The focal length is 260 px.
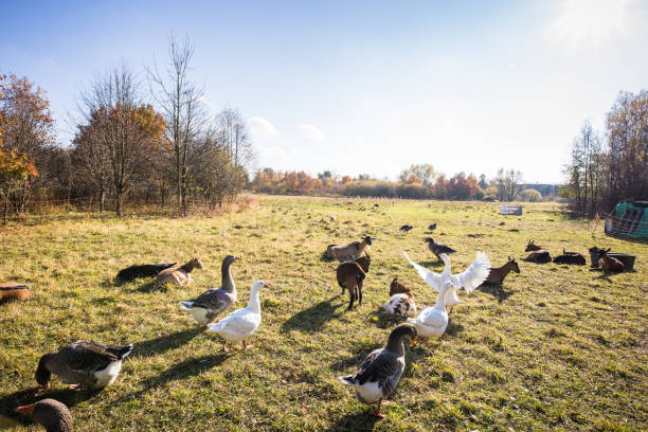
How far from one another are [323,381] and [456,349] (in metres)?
3.05

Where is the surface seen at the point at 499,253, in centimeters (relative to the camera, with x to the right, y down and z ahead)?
(972, 209, 1461)

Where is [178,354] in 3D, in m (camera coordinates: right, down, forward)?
(-2.88, 2.73, 5.21)

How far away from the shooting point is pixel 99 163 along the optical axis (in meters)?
21.8

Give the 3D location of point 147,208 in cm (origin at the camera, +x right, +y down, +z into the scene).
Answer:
(-1696, -76, 2533)

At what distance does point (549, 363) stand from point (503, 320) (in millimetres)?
1688

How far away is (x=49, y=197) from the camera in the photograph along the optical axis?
2234cm

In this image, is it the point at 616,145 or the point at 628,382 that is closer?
the point at 628,382

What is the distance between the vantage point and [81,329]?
5.79 meters

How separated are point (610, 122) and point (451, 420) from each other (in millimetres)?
47469

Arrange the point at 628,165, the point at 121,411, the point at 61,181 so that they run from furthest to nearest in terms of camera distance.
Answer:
1. the point at 628,165
2. the point at 61,181
3. the point at 121,411

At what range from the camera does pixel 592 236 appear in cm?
2033

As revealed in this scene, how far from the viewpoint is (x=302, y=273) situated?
9.93 m

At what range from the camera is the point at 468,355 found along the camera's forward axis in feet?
18.0

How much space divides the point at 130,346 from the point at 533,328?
8.76 metres

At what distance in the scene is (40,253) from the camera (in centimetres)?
1012

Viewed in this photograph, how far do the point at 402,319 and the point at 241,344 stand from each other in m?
3.96

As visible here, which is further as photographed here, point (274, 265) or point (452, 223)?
point (452, 223)

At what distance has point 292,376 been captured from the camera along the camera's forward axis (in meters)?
4.80

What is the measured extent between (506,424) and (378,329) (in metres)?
2.79

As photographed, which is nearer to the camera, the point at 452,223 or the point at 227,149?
the point at 452,223

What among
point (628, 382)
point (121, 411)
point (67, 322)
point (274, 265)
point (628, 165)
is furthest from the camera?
point (628, 165)

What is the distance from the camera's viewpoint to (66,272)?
8.48 metres
